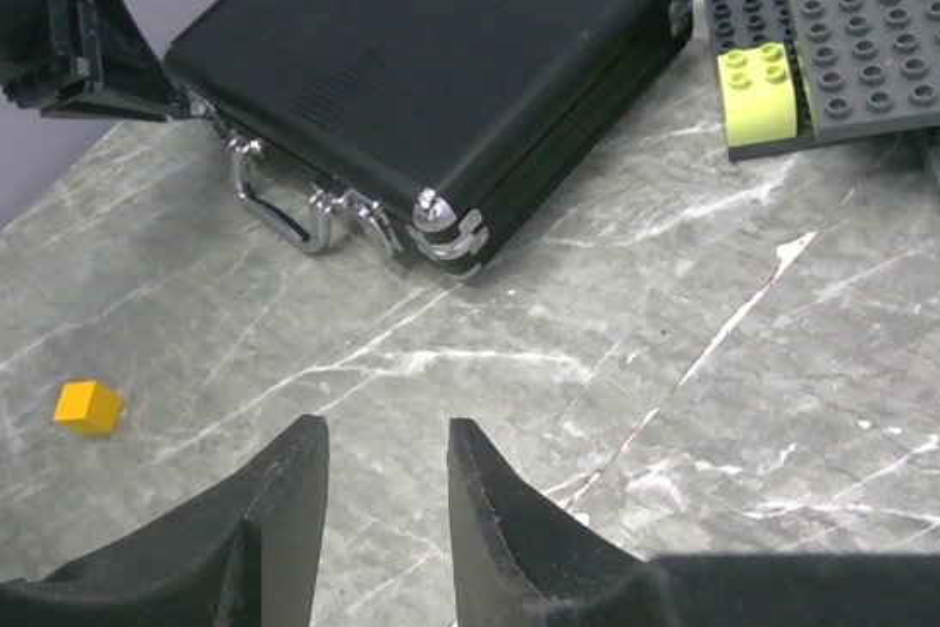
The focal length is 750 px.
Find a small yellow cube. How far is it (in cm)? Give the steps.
Position in the image: (86, 411)
Edges: (61, 398), (118, 417)
Apparent size = √((118 - 61)² + (417 - 398)²) = 60 px
Actual size ≈ 3.4 cm
Distance from the camera = focal length · actual size / apparent size = 750 · 3.4 / 60 = 42.5 cm
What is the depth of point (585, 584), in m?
0.071
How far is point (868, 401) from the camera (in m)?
0.308
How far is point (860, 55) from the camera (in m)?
0.328
